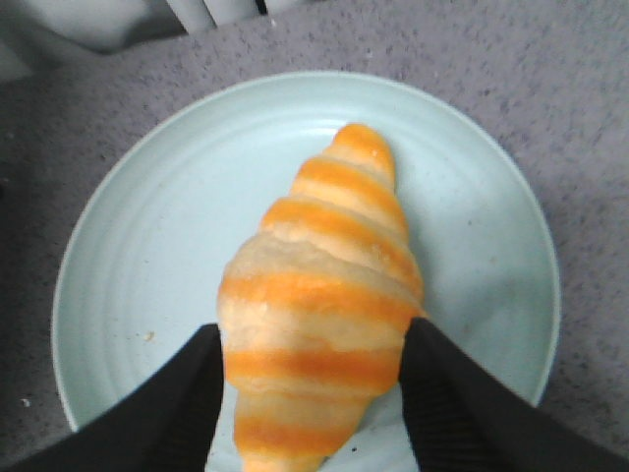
Prompt: how far is it the surface at (x=600, y=433) to the surface at (x=492, y=224)
I need it in cm.
Response: 8.6

Prompt: how far is it the surface at (x=210, y=234) to the surface at (x=96, y=259)
I need it in cm.
Response: 5.2

Prompt: how far is it the surface at (x=515, y=64) to the surface at (x=206, y=300)
I need it in cm.
Response: 19.6

Prompt: Would you say the surface at (x=600, y=433) sits under 30 cm away from the camera?
Response: yes

Prompt: Guess how far the surface at (x=96, y=259) is from the lens. I need it in cm.
Response: 22.4

Prompt: What's the camera's distance to the surface at (x=210, y=234) (cm)?
Response: 23.1

Prompt: Say the depth of the surface at (x=515, y=64). I need it in cm.
Response: 25.4

Prompt: What is the distance between the camera and the surface at (x=492, y=224) (cm)?
Response: 20.3

